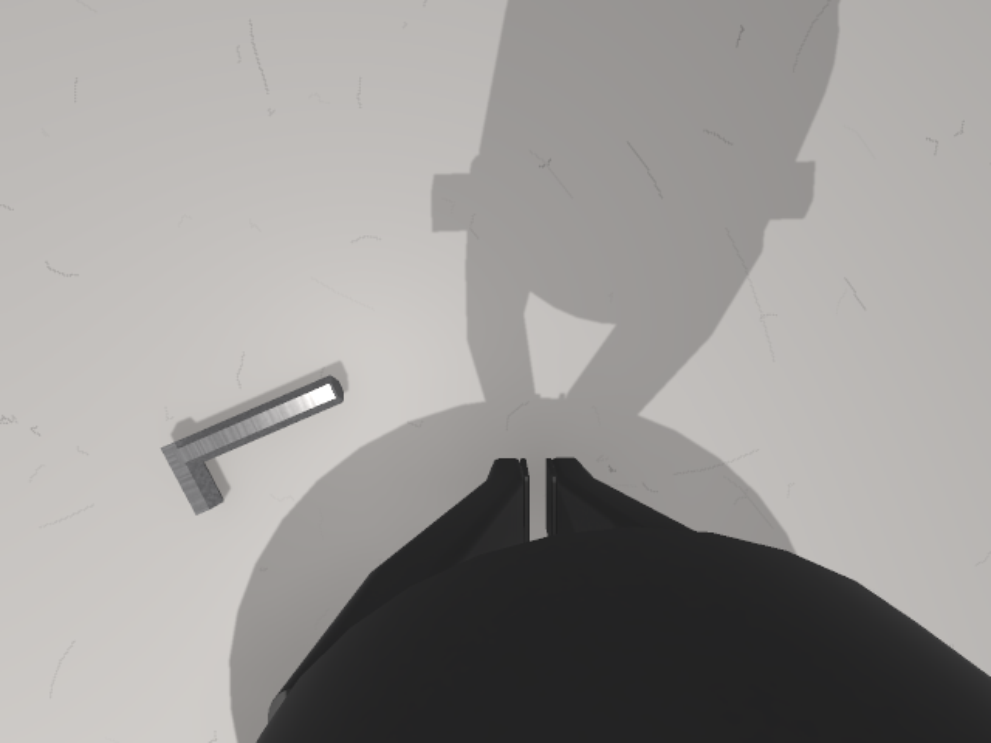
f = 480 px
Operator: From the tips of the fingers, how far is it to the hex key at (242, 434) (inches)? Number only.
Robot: 3.2
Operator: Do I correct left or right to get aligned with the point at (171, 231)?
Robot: left
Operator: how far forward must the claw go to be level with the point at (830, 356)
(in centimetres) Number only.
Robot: 1.1
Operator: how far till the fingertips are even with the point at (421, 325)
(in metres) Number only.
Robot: 0.008
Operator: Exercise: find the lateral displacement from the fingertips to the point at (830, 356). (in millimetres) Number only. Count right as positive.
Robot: 87
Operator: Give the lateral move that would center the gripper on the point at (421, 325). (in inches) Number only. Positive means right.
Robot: -1.3
